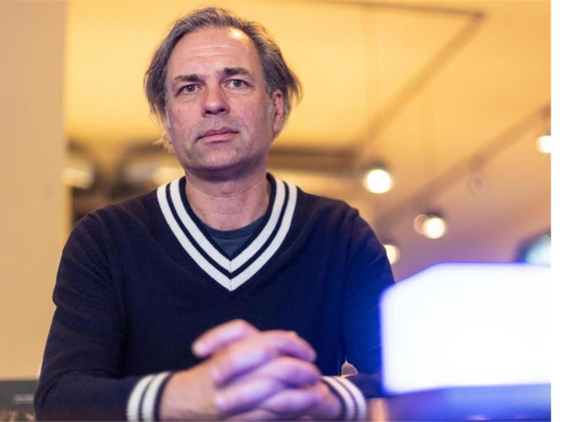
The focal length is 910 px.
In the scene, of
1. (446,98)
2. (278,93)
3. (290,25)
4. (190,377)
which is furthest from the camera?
(446,98)

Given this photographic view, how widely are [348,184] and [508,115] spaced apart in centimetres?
220

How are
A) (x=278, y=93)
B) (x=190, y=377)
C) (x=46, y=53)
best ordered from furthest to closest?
(x=46, y=53)
(x=278, y=93)
(x=190, y=377)

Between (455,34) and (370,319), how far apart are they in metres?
4.13

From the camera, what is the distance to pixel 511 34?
531cm

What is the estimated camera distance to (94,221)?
1.56m

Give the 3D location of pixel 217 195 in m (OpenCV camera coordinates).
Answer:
(-0.12, -0.03, 1.64)

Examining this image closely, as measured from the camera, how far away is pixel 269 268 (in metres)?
1.57

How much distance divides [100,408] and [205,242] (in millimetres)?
581

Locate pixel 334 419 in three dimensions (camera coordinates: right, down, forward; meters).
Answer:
(0.06, 0.23, 1.02)

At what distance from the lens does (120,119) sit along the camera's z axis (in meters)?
7.23

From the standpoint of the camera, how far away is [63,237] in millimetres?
3343

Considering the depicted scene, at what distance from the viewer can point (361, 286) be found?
63.1 inches

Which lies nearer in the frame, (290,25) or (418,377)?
(418,377)

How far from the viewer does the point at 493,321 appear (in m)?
1.03

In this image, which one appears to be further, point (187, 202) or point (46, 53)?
point (46, 53)

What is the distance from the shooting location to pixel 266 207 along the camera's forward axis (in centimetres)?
168

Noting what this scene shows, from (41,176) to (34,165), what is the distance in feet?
0.16

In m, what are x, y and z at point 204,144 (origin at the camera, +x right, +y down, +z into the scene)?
(-0.13, -0.11, 1.53)

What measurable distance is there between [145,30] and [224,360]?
4.62 m

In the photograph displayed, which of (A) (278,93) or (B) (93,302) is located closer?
(B) (93,302)

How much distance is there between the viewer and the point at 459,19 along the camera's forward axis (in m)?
5.18

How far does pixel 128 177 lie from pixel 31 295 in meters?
4.94
